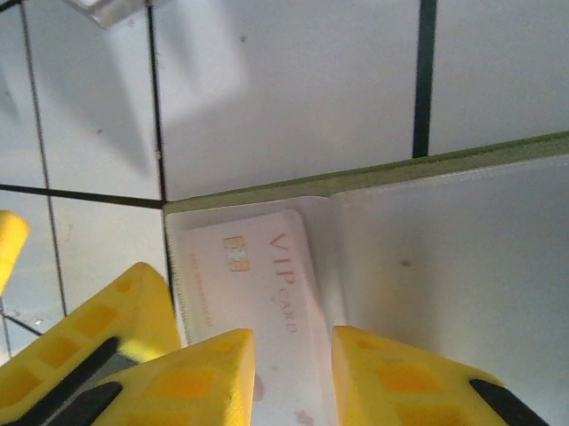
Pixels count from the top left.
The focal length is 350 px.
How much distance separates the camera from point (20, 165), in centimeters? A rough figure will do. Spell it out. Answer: twenty-one centimetres
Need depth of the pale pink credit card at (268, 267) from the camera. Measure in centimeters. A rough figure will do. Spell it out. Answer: twelve centimetres
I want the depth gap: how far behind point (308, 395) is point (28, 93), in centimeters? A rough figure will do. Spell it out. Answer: seven centimetres
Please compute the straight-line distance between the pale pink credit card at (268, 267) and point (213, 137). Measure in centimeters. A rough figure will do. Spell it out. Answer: five centimetres
